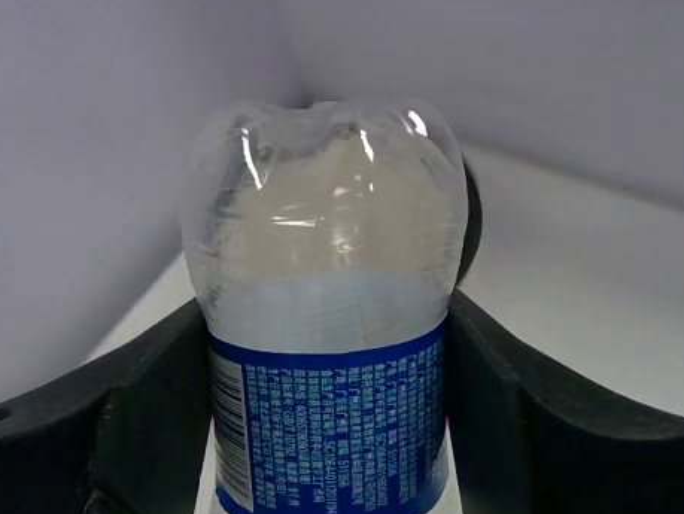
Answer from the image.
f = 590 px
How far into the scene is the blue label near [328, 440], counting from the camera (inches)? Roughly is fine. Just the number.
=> 4
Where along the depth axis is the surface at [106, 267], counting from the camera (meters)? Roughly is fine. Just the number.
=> 0.69
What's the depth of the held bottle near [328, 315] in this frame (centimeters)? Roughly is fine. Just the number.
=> 11
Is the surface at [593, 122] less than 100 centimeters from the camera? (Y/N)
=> Y
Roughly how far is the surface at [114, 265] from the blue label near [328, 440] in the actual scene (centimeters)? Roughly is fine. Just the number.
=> 65
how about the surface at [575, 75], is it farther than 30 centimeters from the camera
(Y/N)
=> Y
